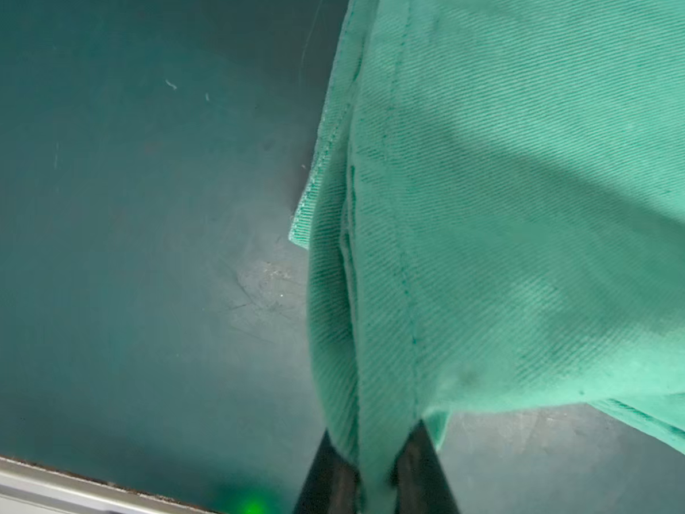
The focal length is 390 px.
left-right and up-down from the tool axis to the cloth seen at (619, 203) = Right by 0.108 m, then up by 0.017 m.
remaining stroke from the jaw tips to the cloth = 0.096 m.
